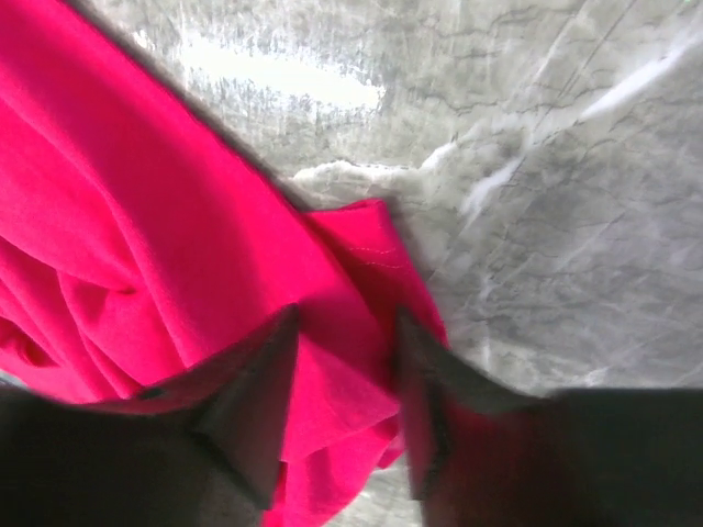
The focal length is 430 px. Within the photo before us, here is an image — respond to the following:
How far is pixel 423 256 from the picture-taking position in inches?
5.38

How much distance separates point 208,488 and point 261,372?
0.097 feet

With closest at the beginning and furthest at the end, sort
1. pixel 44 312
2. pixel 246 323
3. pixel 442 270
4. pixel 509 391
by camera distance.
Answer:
pixel 509 391 < pixel 442 270 < pixel 246 323 < pixel 44 312

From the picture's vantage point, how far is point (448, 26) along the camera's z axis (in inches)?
3.81

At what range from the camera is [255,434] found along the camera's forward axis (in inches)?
3.47

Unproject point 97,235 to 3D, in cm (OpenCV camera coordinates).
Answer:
(-10.1, -1.0, 16.5)

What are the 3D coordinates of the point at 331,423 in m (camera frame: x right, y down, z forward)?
(-0.011, 0.059, 0.157)

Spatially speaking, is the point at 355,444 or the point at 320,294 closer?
the point at 320,294

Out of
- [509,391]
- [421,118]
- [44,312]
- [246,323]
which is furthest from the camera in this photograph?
[44,312]

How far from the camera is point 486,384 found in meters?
0.080

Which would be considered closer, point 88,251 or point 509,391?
point 509,391

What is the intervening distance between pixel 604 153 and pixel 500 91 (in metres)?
0.028

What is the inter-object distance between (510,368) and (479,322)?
2.3 centimetres

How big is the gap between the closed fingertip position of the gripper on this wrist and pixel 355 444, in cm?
5.7

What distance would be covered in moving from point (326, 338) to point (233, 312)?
3.6 centimetres

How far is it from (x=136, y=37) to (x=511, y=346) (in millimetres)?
153

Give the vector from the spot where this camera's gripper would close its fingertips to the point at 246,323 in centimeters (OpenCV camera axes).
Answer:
(-3.6, 0.4, 0.9)

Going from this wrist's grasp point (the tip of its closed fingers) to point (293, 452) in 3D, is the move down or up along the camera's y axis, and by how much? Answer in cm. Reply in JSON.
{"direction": "down", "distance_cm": 5.6}

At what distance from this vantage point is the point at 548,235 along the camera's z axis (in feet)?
0.383

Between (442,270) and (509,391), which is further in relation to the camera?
(442,270)

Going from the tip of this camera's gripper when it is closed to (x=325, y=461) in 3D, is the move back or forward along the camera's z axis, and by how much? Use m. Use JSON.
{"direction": "forward", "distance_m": 0.029}

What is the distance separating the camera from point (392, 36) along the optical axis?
10.2cm

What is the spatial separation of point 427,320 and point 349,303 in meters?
0.026

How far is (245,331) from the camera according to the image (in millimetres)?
159

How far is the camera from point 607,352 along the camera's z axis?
132 millimetres

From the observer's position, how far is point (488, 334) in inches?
5.73

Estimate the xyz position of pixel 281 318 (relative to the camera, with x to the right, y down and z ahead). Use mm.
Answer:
(-23, 17, 127)
